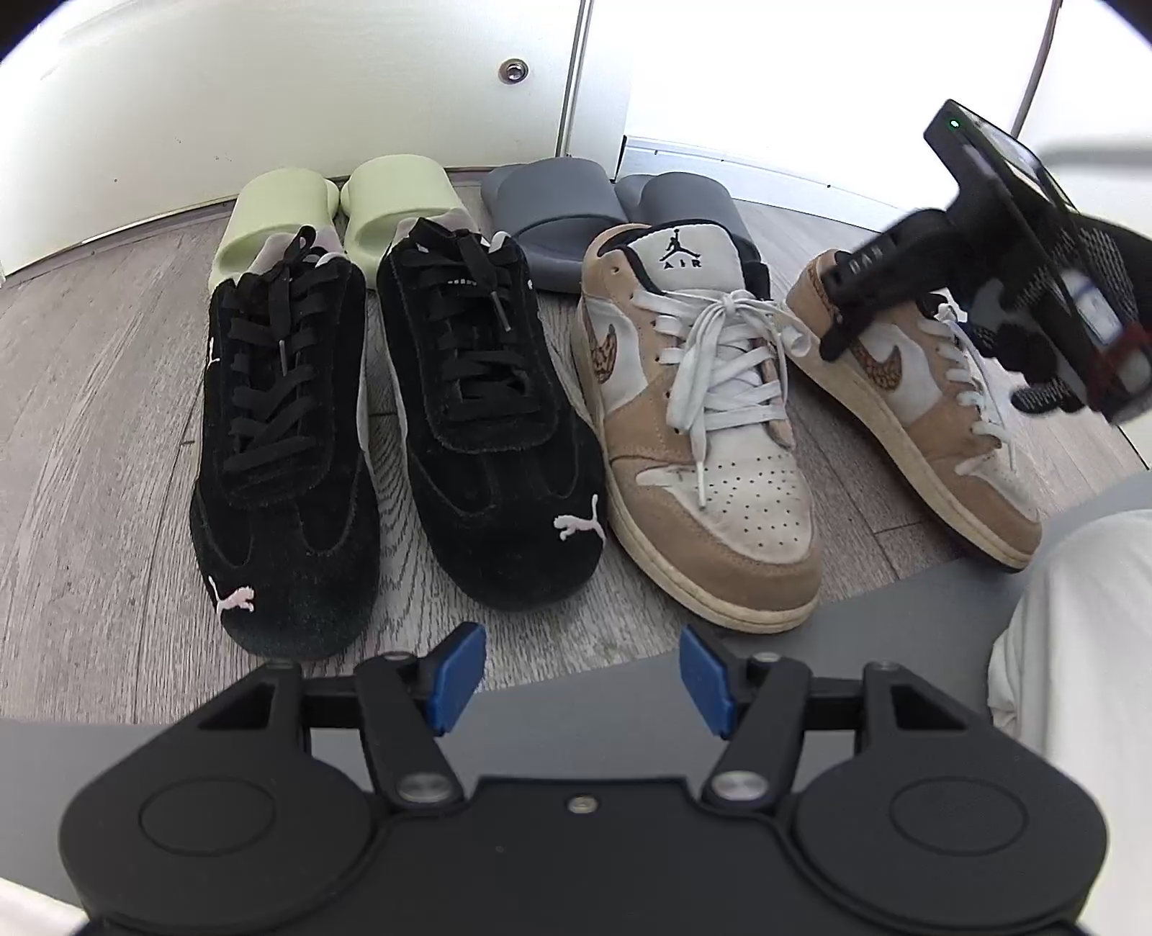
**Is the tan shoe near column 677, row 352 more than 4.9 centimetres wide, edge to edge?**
Yes

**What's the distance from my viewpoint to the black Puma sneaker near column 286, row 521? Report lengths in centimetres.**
18.3

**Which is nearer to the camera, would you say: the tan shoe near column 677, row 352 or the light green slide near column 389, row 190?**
tan shoe

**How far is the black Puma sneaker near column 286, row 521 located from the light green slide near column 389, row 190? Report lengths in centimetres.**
30.8

